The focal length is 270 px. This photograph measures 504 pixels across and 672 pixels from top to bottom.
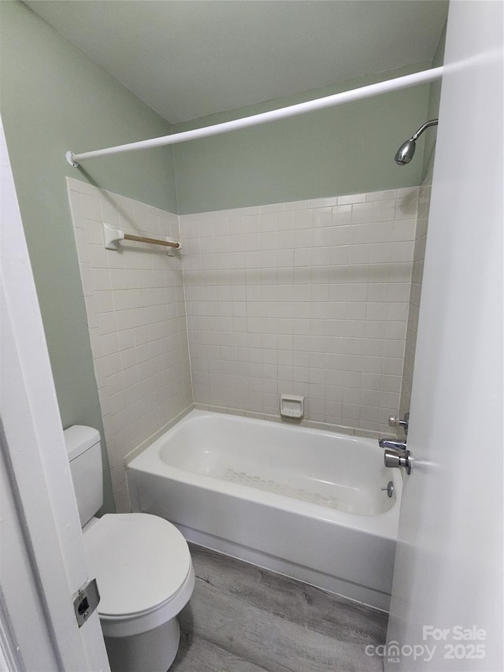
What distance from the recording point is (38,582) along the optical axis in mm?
346

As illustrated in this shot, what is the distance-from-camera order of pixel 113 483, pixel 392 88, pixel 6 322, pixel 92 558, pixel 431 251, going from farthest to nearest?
1. pixel 113 483
2. pixel 92 558
3. pixel 392 88
4. pixel 431 251
5. pixel 6 322

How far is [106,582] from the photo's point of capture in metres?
0.93

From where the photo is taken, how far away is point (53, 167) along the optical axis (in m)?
1.12

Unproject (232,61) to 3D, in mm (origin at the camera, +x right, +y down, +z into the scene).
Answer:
(-94, -1333, 1287)

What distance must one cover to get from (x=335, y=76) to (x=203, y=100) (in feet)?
2.43

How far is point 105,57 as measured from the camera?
1245 millimetres

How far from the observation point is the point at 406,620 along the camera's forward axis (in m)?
0.65

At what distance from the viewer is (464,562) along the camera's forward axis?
33 centimetres

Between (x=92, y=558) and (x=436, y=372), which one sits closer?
(x=436, y=372)

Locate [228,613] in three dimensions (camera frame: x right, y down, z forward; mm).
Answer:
(-103, 1227, 1175)

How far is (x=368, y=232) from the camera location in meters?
1.53

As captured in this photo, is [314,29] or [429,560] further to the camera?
[314,29]

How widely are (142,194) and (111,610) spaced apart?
189cm

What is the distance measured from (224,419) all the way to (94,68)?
2.13m

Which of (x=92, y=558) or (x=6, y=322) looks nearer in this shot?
(x=6, y=322)

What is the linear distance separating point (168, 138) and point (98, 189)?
57 centimetres

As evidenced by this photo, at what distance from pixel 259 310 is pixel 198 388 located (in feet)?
2.71

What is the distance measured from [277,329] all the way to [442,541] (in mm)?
1462

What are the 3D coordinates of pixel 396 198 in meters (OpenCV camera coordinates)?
(0.79, -0.75, 1.45)

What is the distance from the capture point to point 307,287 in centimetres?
171

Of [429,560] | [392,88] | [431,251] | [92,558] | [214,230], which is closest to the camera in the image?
[429,560]

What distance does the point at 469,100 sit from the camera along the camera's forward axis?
392 millimetres
